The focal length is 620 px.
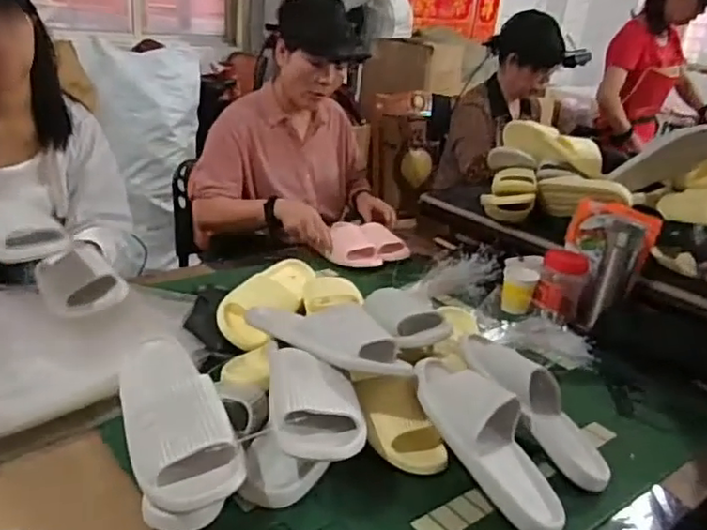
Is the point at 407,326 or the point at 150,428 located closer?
the point at 150,428

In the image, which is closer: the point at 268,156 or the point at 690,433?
the point at 690,433

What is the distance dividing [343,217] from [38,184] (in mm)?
918

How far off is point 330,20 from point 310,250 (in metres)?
0.60

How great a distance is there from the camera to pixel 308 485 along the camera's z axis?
2.430 feet

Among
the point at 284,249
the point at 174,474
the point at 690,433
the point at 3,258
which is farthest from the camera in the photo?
the point at 284,249

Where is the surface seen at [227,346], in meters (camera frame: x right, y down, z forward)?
(-0.204, 0.132, 0.994)

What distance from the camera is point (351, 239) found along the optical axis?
157.3cm

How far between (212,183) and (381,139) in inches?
48.41

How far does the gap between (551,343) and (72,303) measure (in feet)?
2.81

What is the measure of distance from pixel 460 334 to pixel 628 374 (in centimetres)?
41.3

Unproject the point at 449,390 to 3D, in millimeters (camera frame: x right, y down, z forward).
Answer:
(123, 163, 803)

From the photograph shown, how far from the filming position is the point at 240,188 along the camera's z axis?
1.70 metres

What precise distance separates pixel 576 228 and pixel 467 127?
36.82 inches

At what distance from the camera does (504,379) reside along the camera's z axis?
876 mm

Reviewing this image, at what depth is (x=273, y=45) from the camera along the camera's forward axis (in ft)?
5.38

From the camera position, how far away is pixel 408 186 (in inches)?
114.59

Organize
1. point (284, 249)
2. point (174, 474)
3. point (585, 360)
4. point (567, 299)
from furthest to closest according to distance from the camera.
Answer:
1. point (284, 249)
2. point (567, 299)
3. point (585, 360)
4. point (174, 474)

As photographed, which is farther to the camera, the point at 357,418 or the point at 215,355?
the point at 215,355

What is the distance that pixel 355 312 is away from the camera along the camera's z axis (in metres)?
0.89

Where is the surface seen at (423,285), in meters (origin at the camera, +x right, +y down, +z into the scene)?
(0.156, 0.046, 1.382)

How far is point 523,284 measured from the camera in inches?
53.75

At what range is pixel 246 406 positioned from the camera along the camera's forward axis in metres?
0.79
